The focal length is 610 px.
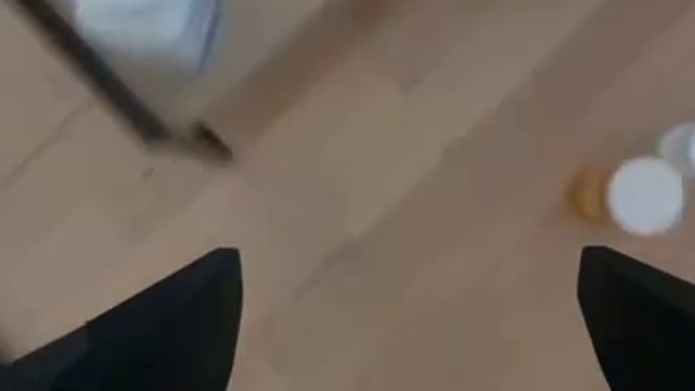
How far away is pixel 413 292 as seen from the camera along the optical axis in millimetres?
403

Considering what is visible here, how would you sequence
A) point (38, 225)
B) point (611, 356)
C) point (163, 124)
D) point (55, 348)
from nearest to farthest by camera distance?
point (55, 348) → point (611, 356) → point (163, 124) → point (38, 225)

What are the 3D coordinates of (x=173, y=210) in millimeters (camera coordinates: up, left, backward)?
(-9, 112, -392)

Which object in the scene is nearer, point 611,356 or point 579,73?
point 611,356

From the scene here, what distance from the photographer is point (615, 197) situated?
350 mm

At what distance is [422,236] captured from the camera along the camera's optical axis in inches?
15.91

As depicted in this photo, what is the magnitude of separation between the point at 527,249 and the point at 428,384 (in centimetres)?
11.2

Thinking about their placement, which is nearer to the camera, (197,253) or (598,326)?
(598,326)

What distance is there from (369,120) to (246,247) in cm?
11.6

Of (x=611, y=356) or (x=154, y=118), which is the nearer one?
(x=611, y=356)

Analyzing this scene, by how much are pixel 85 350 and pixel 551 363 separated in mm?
391

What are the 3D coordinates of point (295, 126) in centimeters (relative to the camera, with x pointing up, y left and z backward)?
(4.6, 3.4, -39.9)

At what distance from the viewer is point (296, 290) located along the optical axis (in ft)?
1.306

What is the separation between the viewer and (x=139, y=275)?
39.0 centimetres

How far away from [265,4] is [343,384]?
253mm

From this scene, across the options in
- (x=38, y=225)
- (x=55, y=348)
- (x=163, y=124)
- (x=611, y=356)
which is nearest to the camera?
(x=55, y=348)

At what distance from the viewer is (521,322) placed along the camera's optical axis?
409 mm

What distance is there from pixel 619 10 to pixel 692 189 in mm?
136

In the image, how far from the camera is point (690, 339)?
0.076 metres

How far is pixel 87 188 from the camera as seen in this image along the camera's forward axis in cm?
38.8

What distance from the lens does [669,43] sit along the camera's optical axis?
41.7 centimetres

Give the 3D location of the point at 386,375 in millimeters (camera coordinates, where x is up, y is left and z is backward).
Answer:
(-118, -26, -402)

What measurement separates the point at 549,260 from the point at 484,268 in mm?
46
